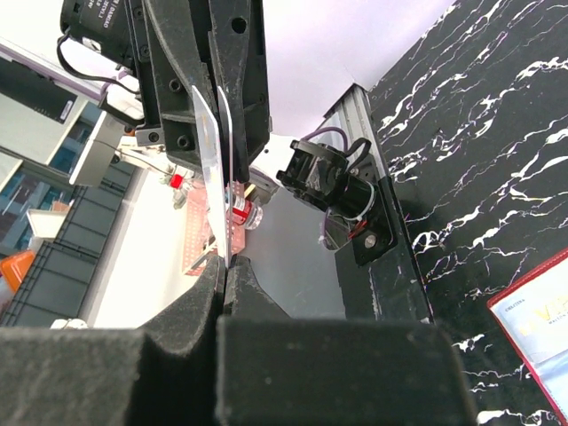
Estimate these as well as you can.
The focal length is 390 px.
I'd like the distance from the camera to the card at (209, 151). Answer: Looks like 6.2in.
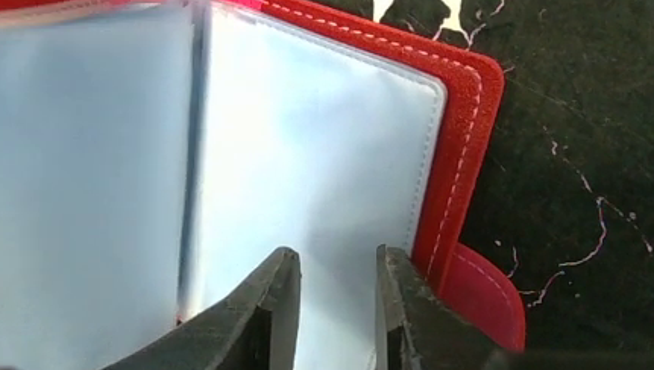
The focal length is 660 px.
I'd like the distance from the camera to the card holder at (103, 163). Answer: Looks like 5.9in.
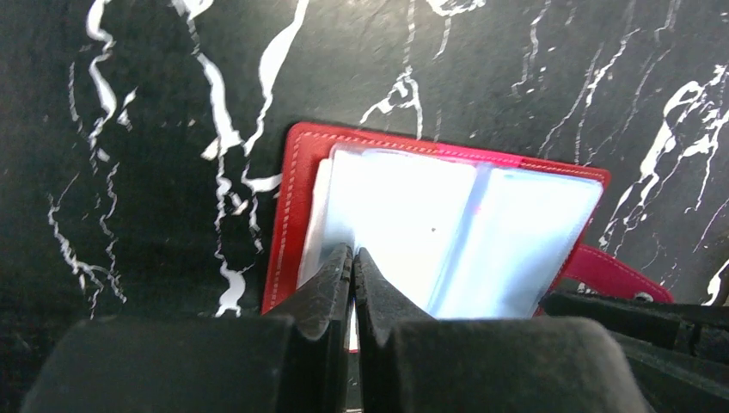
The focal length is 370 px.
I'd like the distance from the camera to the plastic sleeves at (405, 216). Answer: Looks like 6.0in.
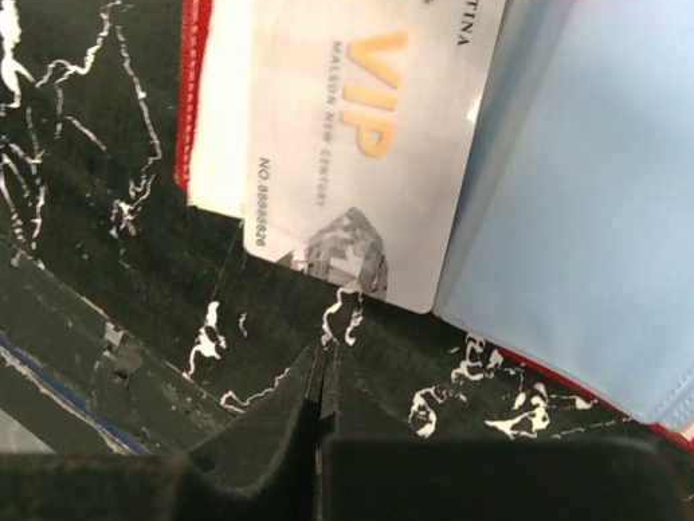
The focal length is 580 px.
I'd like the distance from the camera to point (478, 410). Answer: Looks like 6.5in.
